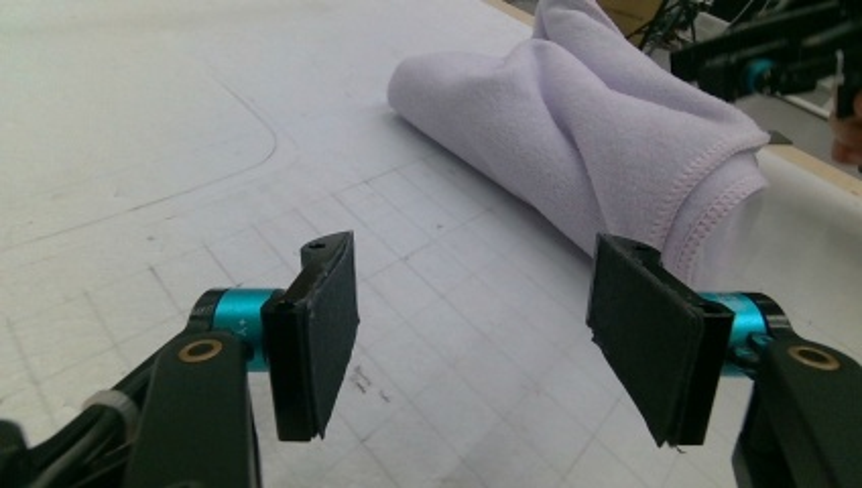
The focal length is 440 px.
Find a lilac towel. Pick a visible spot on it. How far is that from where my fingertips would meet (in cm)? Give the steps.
Where the fingertips would meet: at (468, 273), depth ~ 11.4 cm
Lilac towel: at (606, 141), depth ~ 18.7 cm
Forward = object depth - fingertip depth = 18.7 - 11.4 = 7.3 cm
Right of the fingertips ~ 6.5 cm
Down from the fingertips ~ -5.1 cm
Total distance = sqrt(forward**2 + right**2 + down**2) = sqrt(7.3**2 + 6.5**2 + (-5.1)**2) = 11.0 cm
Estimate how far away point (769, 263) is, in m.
0.24
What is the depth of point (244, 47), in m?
0.28
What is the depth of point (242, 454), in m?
0.05
